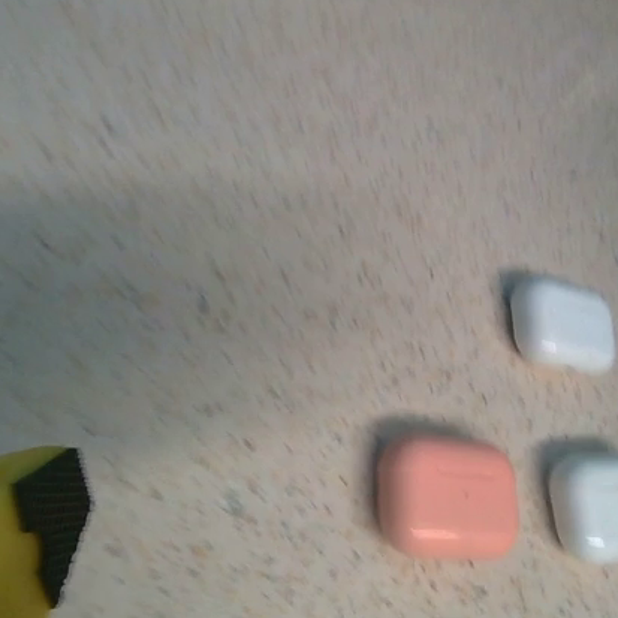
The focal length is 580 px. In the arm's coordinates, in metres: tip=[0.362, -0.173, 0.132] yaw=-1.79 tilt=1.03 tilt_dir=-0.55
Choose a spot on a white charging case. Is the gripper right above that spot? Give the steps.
White charging case: pixel (594, 488)
Where the gripper would land: (181, 521)
Offset right in the image ≈ 0.168 m
Offset up in the image ≈ 0.018 m
Image right, in the arm's axes = (cos(yaw), sin(yaw)) = (cos(-1.79), sin(-1.79)) = (-0.217, -0.976)
Image up, in the arm's axes = (-sin(yaw), cos(yaw)) = (0.976, -0.217)
Move = offset right * image right + offset up * image up = 0.168 * (-0.217, -0.976) + 0.018 * (0.976, -0.217) = (-0.019, -0.168) m
Goal = tip + move = (0.362, -0.173) + (-0.019, -0.168) = (0.343, -0.341) m
Distance to move = sqrt((-0.019)^2 + (-0.168)^2) = 0.169 m
Lined up (within 0.02 m)? 0.169 >= 0.02, so no
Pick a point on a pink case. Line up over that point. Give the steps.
Pink case: pixel (445, 488)
Where the gripper would land: (181, 521)
Offset right in the image ≈ 0.089 m
Offset up in the image ≈ 0.014 m
Image right, in the arm's axes = (cos(yaw), sin(yaw)) = (cos(-1.79), sin(-1.79)) = (-0.217, -0.976)
Image up, in the arm's axes = (-sin(yaw), cos(yaw)) = (0.976, -0.217)
Move = offset right * image right + offset up * image up = 0.089 * (-0.217, -0.976) + 0.014 * (0.976, -0.217) = (-0.006, -0.090) m
Goal = tip + move = (0.362, -0.173) + (-0.006, -0.090) = (0.356, -0.263) m
Distance to move = sqrt((-0.006)^2 + (-0.090)^2) = 0.090 m
Lined up before moving (within 0.02 m)? 0.090 >= 0.02, so no
